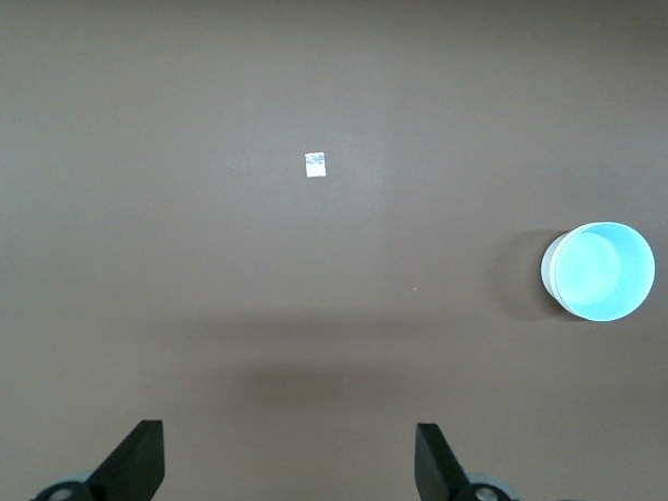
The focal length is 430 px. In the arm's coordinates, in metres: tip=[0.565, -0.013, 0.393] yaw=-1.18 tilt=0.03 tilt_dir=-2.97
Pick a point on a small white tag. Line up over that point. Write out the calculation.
Small white tag: at (316, 168)
Where the gripper would land: (312, 281)
Offset right in the picture: about 0.007 m
Offset up in the picture: about 0.145 m
Picture right, in the arm's axes = (cos(yaw), sin(yaw)) = (cos(-1.18), sin(-1.18)) = (0.381, -0.925)
Picture up, in the arm's axes = (-sin(yaw), cos(yaw)) = (0.925, 0.381)
Move = offset right * picture right + offset up * picture up = 0.007 * (0.381, -0.925) + 0.145 * (0.925, 0.381) = (0.137, 0.049) m
Goal = tip + move = (0.565, -0.013) + (0.137, 0.049) = (0.702, 0.036) m
Distance to move = sqrt(0.137^2 + 0.049^2) = 0.145 m
Lined up before the move (within 0.02 m)? 0.145 >= 0.02, so no
